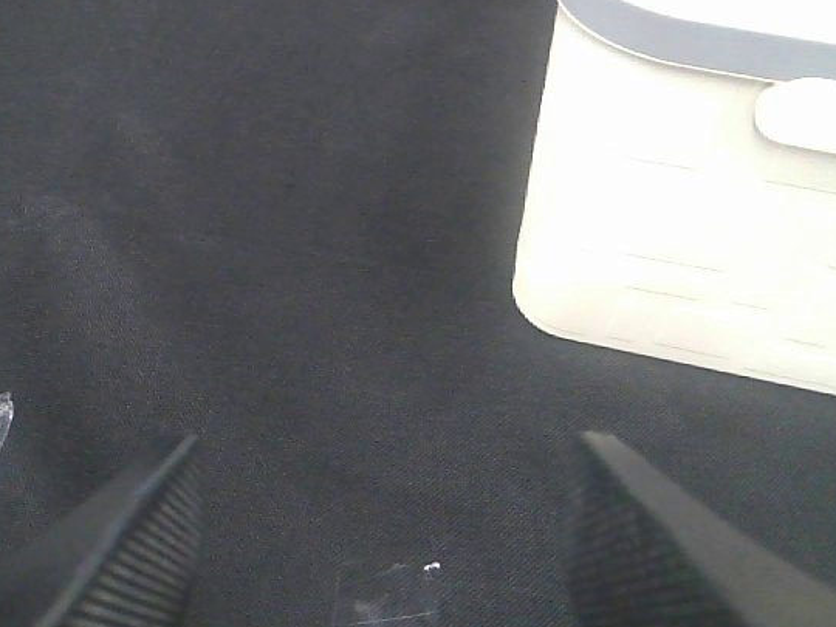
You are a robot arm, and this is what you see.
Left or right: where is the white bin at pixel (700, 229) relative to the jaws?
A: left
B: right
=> B
